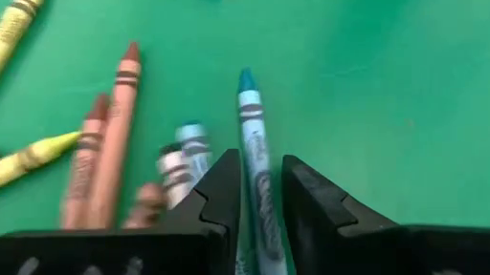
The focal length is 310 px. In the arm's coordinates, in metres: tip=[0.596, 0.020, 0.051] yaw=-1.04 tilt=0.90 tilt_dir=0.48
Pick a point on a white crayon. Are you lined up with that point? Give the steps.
White crayon: pixel (174, 172)
Where the gripper would land if it went straight down: (261, 168)
Error right in the image ≈ -0.030 m
Error up in the image ≈ -0.001 m
Image right, in the arm's axes = (cos(yaw), sin(yaw)) = (cos(-1.04), sin(-1.04)) = (0.506, -0.862)
Image up, in the arm's axes = (-sin(yaw), cos(yaw)) = (0.862, 0.506)
Move = error right × image right + error up × image up = -0.030 × (0.506, -0.862) + (-0.001) × (0.862, 0.506) = (-0.016, 0.025) m
Target = tip + move = (0.596, 0.020) + (-0.016, 0.025) = (0.580, 0.045) m
Distance to move = √((-0.016)² + 0.025²) = 0.030 m
Lined up (within 0.02 m)? 0.030 ≥ 0.02, so no
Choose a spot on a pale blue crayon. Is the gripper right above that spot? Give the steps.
Pale blue crayon: pixel (194, 145)
Where the gripper would land if it went straight down: (261, 168)
Error right in the image ≈ -0.023 m
Error up in the image ≈ 0.008 m
Image right, in the arm's axes = (cos(yaw), sin(yaw)) = (cos(-1.04), sin(-1.04)) = (0.506, -0.862)
Image up, in the arm's axes = (-sin(yaw), cos(yaw)) = (0.862, 0.506)
Move = error right × image right + error up × image up = -0.023 × (0.506, -0.862) + 0.008 × (0.862, 0.506) = (-0.005, 0.024) m
Target = tip + move = (0.596, 0.020) + (-0.005, 0.024) = (0.591, 0.044) m
Distance to move = √((-0.005)² + 0.024²) = 0.025 m
Lined up (within 0.02 m)? 0.025 ≥ 0.02, so no
